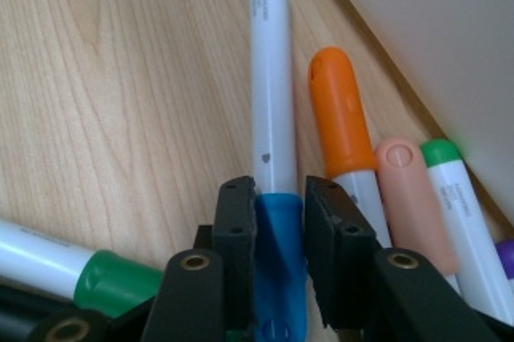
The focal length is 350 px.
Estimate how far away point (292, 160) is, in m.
0.098
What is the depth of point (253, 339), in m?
0.092
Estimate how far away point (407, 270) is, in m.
0.067
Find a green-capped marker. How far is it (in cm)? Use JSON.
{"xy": [454, 205], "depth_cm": 11.3}
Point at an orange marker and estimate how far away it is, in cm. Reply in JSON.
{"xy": [342, 125], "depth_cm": 11.4}
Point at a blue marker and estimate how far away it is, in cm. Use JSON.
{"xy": [273, 149], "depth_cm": 9.6}
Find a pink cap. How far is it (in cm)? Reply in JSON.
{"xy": [412, 200], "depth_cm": 11.1}
